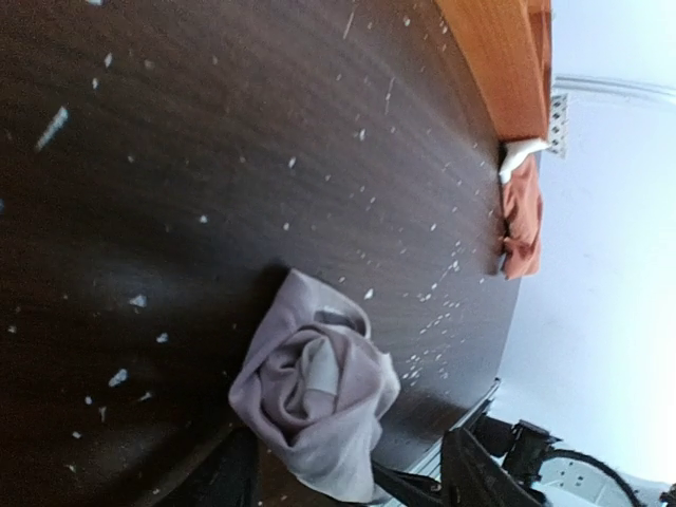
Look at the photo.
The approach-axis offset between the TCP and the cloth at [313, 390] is 1 cm.
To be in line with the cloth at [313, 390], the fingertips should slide 1 cm left.
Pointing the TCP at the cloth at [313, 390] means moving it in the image up.
